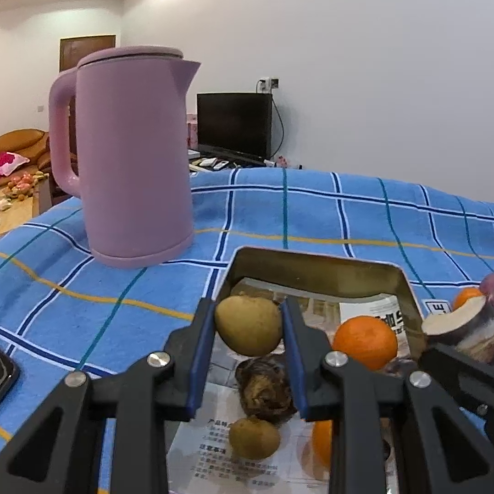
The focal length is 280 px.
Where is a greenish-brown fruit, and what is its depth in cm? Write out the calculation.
Location: (247, 322)
Edges: (248, 296), (248, 356)
Apparent size = 356 − 296 = 60 px
Physical size ≈ 2.4 cm
Distance = focal length × physical size / apparent size = 280 × 2.4 / 60 = 11.2 cm
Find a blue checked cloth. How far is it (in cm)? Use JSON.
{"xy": [61, 312], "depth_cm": 20.7}
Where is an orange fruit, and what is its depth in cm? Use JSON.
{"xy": [366, 339], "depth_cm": 16.1}
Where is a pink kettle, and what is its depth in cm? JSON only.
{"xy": [132, 179], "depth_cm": 25.4}
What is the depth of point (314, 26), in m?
1.32
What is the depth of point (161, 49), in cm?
21.5
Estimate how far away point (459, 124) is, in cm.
99.0
